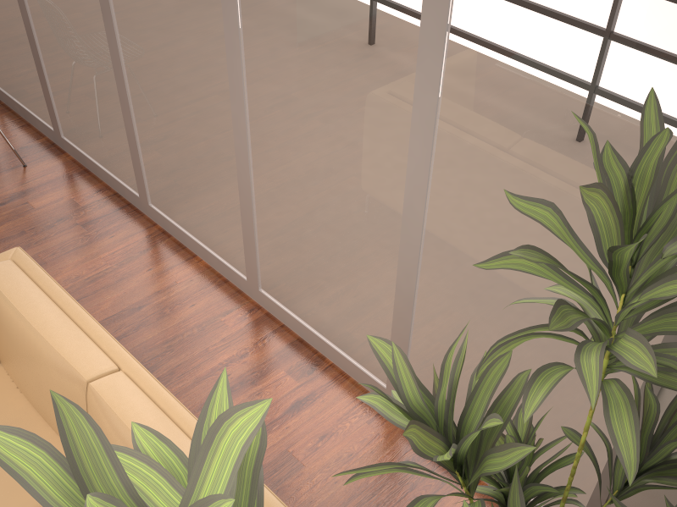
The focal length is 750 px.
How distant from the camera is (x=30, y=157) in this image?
5.07 metres

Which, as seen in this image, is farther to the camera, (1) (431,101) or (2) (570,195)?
(1) (431,101)

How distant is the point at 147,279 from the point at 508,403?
275 centimetres

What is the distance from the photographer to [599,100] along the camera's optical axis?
1993 millimetres

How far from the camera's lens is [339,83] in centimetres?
274

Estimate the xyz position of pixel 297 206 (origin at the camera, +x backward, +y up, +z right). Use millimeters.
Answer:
(-3284, 202, -176)

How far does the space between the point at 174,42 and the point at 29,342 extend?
60.4 inches

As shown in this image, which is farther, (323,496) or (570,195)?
(323,496)

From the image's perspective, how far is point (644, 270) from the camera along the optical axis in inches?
61.6

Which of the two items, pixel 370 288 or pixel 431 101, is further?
pixel 370 288

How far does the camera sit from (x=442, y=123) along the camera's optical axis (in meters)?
2.44

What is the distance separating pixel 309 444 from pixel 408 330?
71 centimetres

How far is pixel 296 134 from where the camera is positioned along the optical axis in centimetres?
306

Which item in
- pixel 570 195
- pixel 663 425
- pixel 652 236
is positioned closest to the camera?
pixel 652 236

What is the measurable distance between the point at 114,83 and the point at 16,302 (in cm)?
174

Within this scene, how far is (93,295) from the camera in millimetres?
4016

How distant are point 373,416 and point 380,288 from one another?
2.25 feet

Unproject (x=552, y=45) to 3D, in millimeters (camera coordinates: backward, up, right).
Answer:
(-2034, 545, 563)

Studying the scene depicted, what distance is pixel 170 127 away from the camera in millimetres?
3847

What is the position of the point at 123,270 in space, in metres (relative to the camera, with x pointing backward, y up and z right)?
(-4.19, -0.10, -1.19)

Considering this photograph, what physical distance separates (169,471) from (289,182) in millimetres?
2229

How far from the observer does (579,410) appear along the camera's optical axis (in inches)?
98.8

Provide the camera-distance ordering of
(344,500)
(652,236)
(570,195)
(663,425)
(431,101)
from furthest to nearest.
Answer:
(344,500)
(431,101)
(570,195)
(663,425)
(652,236)
